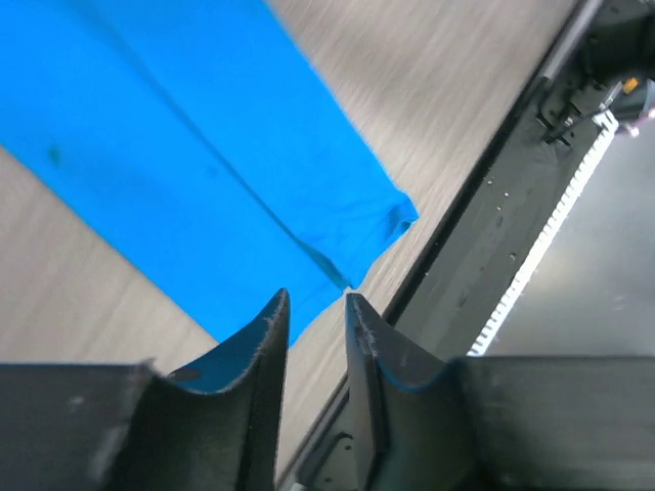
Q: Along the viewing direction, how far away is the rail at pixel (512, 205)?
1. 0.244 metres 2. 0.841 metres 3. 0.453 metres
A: 3
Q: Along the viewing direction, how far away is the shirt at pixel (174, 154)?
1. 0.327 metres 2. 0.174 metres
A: 1
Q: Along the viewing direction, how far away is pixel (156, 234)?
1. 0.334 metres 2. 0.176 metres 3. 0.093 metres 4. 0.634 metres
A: 1
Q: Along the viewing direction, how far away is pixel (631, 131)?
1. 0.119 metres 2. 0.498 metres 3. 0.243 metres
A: 2
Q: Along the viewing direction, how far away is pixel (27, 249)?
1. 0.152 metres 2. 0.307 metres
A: 2
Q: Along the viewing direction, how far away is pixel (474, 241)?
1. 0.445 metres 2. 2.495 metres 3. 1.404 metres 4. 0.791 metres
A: 1
